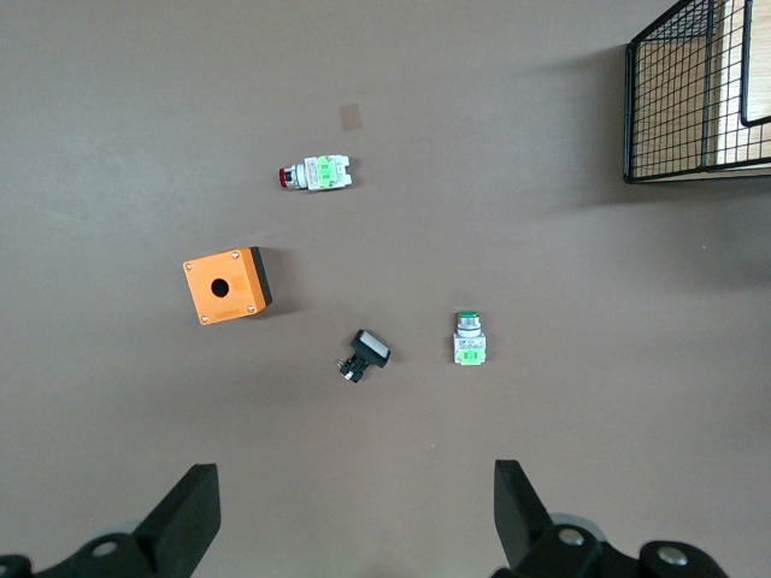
### The orange box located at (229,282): offset from the fingertips, in the hand frame (cm)? Roughly is fine. Answer in JSON. Positive means left and up and forward.
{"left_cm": 17, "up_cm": 4, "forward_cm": 37}

